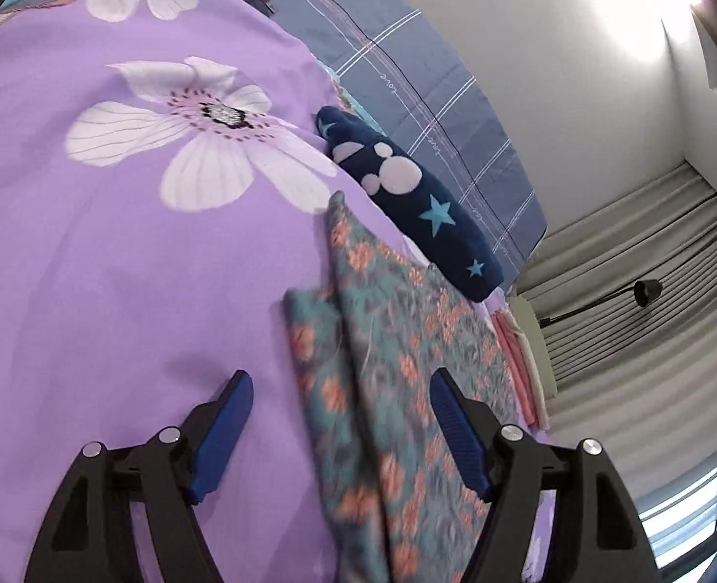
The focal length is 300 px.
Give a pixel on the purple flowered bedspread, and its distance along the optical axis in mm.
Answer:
(103, 270), 85 mm

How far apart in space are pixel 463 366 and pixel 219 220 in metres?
0.25

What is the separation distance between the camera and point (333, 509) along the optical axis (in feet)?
0.31

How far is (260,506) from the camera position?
8.2 cm

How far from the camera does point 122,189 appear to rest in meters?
0.11

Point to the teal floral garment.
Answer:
(397, 369)

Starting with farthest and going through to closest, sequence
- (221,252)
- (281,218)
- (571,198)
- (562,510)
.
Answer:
(571,198)
(281,218)
(221,252)
(562,510)

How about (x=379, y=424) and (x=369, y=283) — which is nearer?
(x=379, y=424)

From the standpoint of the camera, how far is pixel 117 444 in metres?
0.06

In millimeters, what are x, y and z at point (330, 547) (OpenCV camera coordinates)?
(-9, 99, 85)

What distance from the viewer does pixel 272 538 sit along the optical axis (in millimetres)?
75

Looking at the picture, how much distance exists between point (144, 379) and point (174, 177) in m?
0.11

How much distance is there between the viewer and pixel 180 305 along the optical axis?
104mm

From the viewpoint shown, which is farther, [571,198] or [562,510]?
[571,198]

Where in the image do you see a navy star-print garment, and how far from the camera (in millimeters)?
(411,198), 405 millimeters

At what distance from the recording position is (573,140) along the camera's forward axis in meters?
1.07

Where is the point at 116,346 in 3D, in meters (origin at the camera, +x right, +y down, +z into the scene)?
(-0.083, 0.019, 0.078)

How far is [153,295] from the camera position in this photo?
9.7 centimetres

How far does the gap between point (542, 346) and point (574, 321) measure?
0.909 feet

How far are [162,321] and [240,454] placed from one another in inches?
2.24
